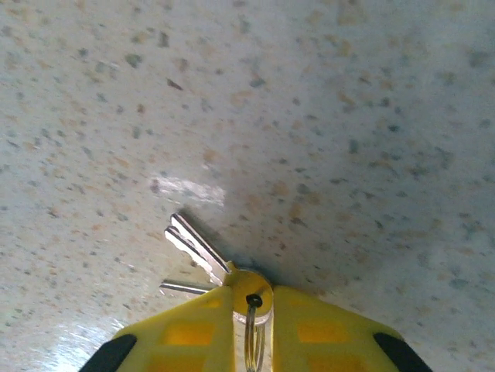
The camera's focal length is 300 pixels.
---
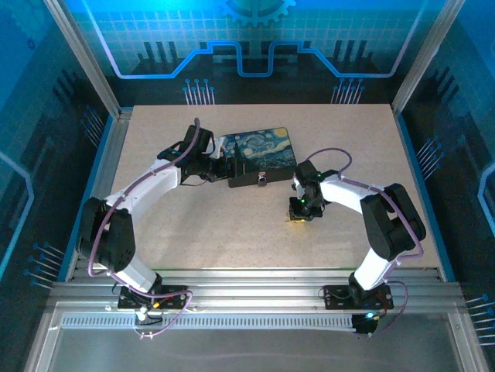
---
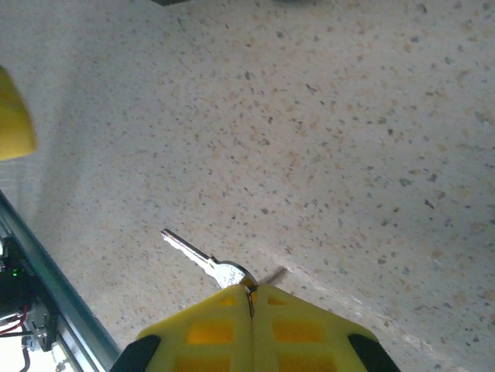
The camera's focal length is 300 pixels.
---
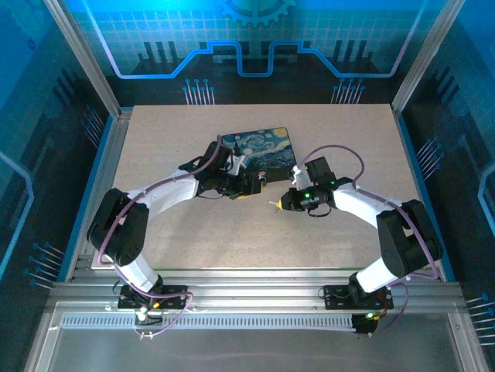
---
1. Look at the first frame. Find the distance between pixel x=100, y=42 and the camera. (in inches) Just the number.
3
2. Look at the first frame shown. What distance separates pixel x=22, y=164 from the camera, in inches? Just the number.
4
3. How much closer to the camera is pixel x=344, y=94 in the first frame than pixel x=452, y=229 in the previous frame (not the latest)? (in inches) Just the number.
2
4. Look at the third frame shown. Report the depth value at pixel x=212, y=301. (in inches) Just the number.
3
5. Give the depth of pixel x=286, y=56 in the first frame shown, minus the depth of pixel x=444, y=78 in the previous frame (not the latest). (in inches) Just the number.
-2
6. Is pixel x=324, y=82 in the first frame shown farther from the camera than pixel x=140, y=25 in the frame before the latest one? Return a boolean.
False
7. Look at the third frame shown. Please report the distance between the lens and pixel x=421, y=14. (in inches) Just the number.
4
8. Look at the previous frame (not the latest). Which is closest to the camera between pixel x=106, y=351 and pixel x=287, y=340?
pixel x=287, y=340
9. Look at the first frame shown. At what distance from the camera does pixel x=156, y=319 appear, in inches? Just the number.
3
